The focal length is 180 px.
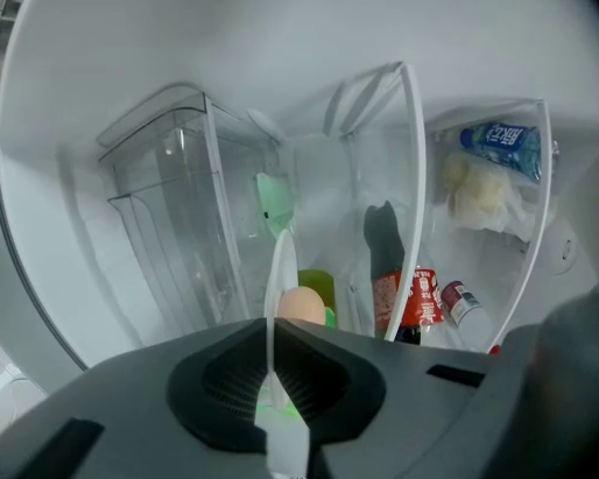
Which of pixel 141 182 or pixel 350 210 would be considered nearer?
pixel 141 182

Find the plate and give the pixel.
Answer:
[277, 274]

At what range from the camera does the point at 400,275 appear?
0.792ft

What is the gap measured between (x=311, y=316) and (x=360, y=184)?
0.338 metres

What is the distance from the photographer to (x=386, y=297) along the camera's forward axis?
244 millimetres

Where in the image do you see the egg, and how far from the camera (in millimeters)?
(301,305), 138 millimeters

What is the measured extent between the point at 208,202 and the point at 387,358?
6.35 inches

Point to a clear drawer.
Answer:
(169, 226)

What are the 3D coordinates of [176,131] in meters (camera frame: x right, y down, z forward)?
(-0.103, -0.094, 0.113)

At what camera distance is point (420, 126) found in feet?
0.362

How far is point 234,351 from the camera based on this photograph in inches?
2.62

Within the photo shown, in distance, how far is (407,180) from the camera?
37.5 cm

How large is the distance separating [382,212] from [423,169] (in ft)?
0.621

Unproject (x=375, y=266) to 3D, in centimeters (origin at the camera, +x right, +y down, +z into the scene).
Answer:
(12.8, 4.5, 28.8)

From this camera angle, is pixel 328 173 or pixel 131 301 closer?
pixel 131 301

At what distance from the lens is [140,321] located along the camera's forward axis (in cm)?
16.6

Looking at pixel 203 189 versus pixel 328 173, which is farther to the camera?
pixel 328 173

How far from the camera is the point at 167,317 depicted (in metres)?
0.200

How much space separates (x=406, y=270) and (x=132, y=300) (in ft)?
1.038

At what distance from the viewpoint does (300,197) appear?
1.347 feet
